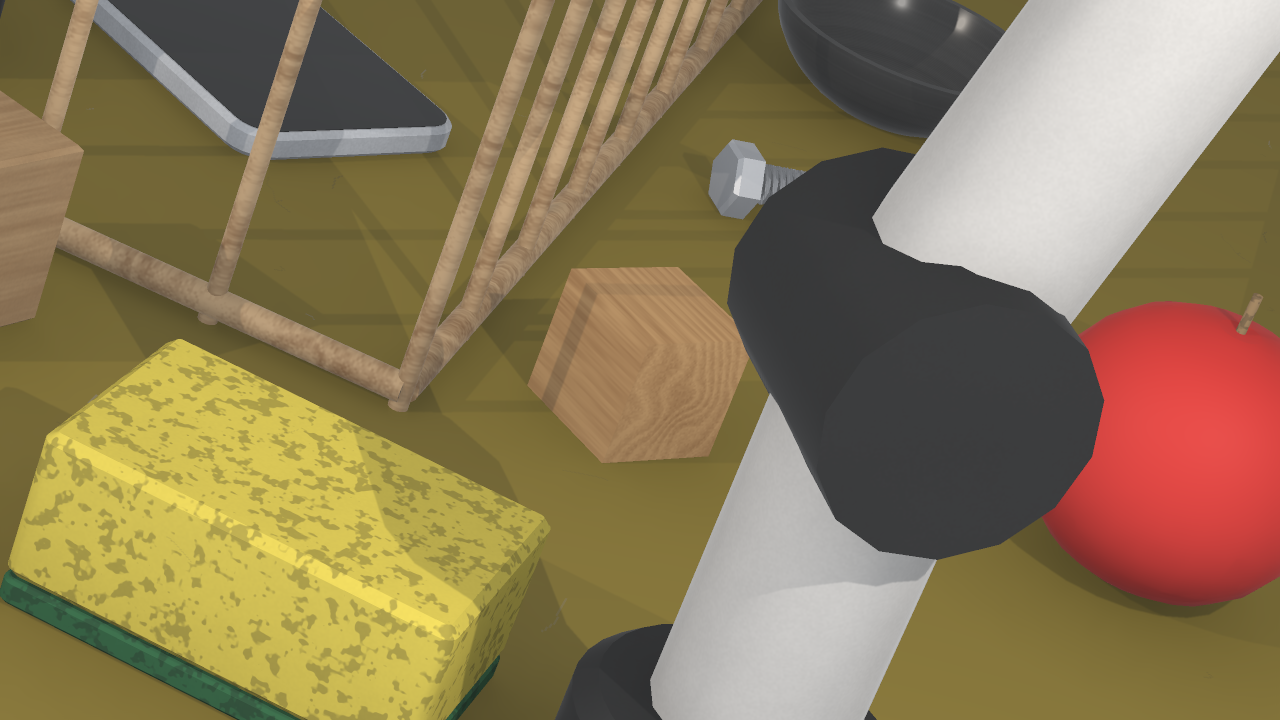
1. What distance is the bowl at column 894, row 43 from the camera at? Report lengths in cm.
105.0
2. What distance is the sponge at column 268, row 550 from the camera at? Report lengths in cm.
60.4
3. What distance is the cube at column 639, row 363 from the camera at? Report lengths in cm.
74.7
4. What distance is the surface at column 288, row 330 from the camera at? Report lengths in cm.
74.6
5. What distance is the surface at column 664, row 681 from the camera at? Report lengths in cm.
60.5
6. What distance is the surface at column 963, row 78 from the camera at? Report lengths in cm.
104.2
7. How much deeper does the surface at column 838, row 106 sit in the image than the surface at column 438, row 392? Report lengths in cm.
24.7
8. Estimate the distance from the camera to the surface at column 142, row 41. Report lengths in cm.
85.9
